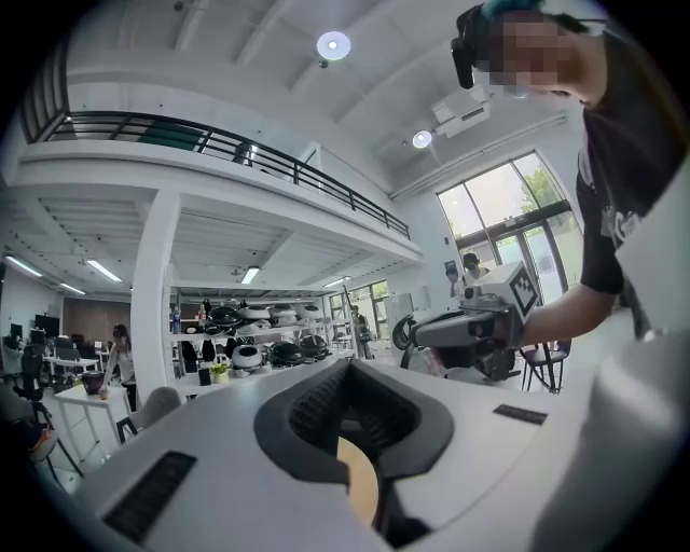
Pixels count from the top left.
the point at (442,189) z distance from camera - 430.7 centimetres.
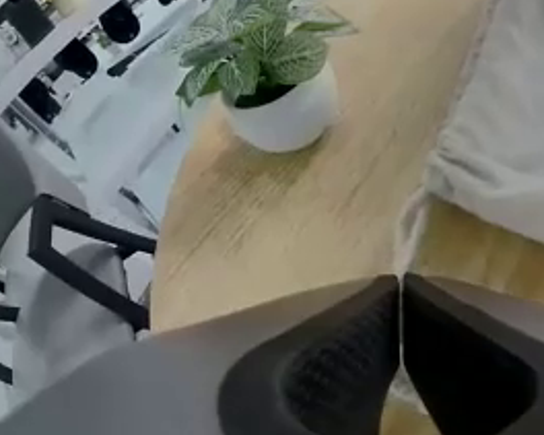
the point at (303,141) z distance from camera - 15.7 centimetres.
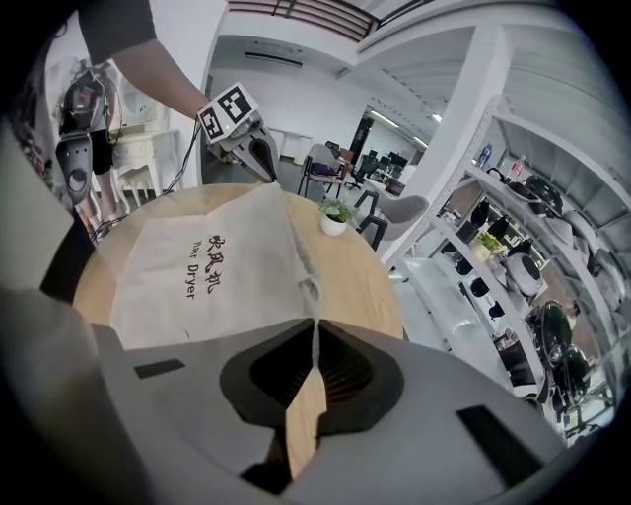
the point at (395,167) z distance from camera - 448.5 centimetres.
